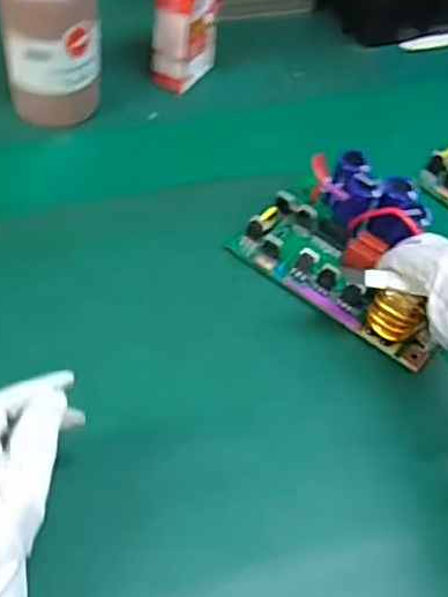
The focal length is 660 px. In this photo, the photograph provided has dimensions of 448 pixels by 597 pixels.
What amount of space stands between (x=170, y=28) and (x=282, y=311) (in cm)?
31.4

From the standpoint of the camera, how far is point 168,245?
0.607 metres

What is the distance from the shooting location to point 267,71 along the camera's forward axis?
31.16 inches

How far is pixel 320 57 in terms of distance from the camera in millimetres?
815

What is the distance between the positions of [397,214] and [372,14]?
393mm

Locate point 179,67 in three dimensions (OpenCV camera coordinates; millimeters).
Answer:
(-49, -236, 718)

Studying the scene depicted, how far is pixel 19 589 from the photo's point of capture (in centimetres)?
33.4

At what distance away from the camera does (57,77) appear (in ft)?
2.089

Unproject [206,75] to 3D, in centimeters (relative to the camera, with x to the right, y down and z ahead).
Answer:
(-2.3, -24.2, 76.3)

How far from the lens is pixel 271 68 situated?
0.794 meters

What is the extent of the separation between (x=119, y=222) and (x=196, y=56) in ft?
0.789

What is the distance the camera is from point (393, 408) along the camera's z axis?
54.0 centimetres

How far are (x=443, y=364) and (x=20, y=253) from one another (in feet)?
1.214

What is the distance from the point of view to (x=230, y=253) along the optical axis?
0.607 m

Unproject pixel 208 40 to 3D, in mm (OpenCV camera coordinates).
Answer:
(-20, -271, 743)

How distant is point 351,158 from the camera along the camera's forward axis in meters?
0.618

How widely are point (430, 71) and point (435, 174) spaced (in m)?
0.213
